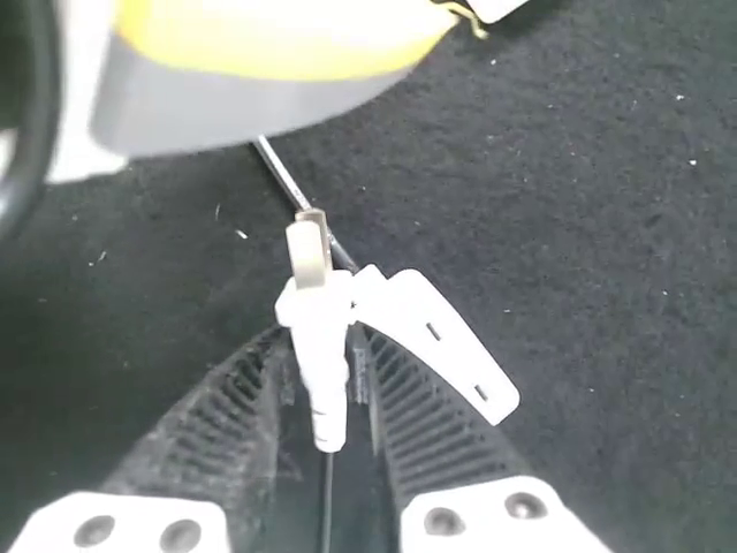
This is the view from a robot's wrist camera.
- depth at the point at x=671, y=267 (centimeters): 17.2
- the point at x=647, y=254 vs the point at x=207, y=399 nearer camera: point at x=207, y=399
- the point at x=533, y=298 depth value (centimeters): 16.6
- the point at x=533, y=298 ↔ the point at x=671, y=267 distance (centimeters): 4.8
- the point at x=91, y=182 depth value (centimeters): 15.7
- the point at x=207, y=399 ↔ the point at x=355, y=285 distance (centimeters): 6.7
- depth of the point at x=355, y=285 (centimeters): 15.6
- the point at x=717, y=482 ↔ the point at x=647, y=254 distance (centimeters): 7.6
